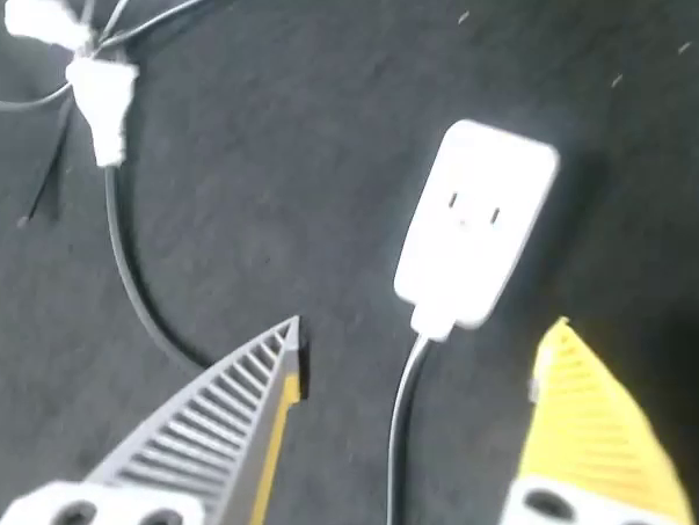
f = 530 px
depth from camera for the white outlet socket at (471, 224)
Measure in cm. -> 14.8 cm.
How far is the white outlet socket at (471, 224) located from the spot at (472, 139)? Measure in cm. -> 2.4 cm.
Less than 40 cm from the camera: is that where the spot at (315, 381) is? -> Yep.
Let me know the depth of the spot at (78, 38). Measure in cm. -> 22.9 cm.
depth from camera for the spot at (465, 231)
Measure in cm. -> 14.9 cm.
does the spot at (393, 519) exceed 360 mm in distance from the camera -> Nope.
